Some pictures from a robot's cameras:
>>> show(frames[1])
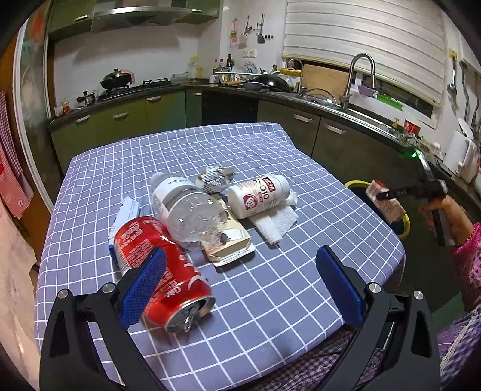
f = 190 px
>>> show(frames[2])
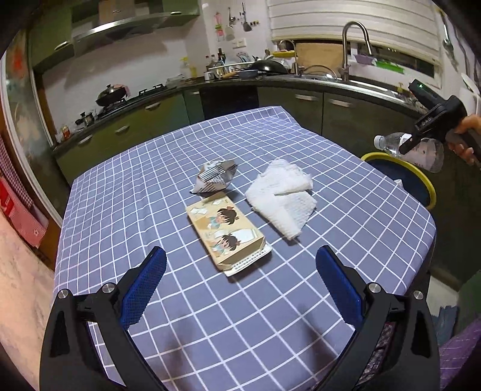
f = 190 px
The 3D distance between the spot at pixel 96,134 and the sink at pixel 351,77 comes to 191.1 centimeters.
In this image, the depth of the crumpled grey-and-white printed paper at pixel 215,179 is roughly 23.0 centimeters.
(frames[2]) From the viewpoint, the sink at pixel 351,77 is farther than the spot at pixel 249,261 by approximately 69.7 centimeters.
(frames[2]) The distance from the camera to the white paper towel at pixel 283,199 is 22.9 centimeters.
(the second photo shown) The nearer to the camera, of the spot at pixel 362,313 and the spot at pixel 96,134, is the spot at pixel 362,313.
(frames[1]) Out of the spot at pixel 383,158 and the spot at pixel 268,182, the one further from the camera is the spot at pixel 383,158.
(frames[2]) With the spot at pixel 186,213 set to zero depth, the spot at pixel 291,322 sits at -11.8 centimeters.
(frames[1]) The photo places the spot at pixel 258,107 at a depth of 100.9 centimeters.
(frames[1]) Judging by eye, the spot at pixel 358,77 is 95.1 centimeters from the camera.
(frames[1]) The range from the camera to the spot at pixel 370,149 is 64.9 centimeters.
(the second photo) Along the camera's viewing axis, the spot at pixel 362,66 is 78.2 centimeters out.
